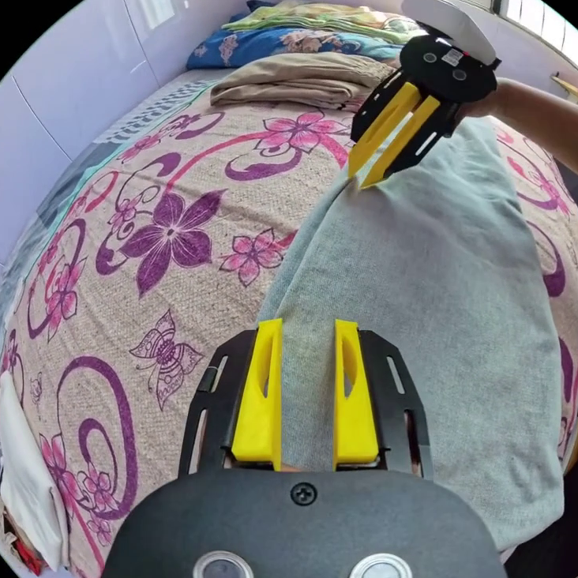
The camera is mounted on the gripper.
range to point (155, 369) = 0.258 metres
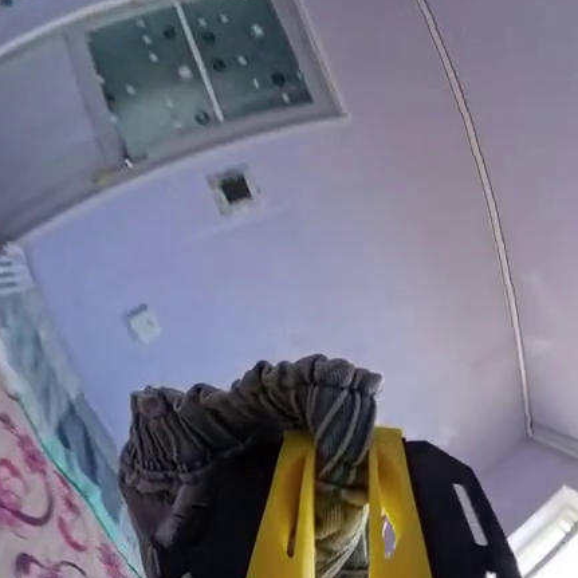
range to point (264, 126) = 2.191 metres
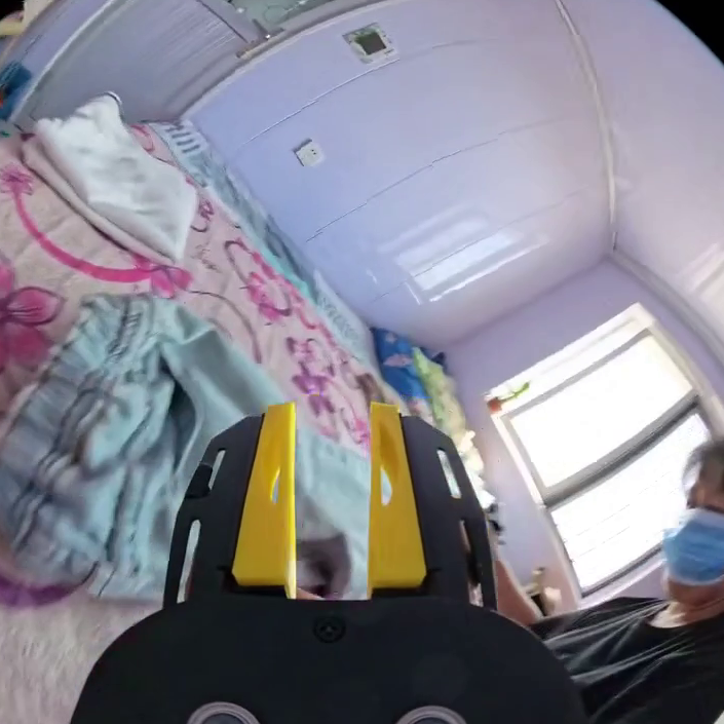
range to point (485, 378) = 2.640 metres
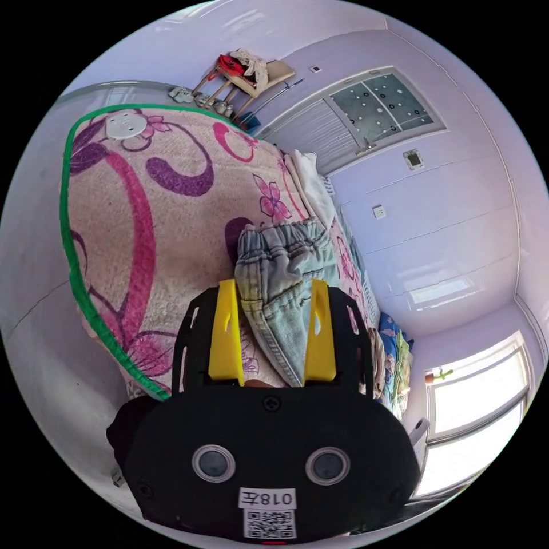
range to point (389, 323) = 1.858 metres
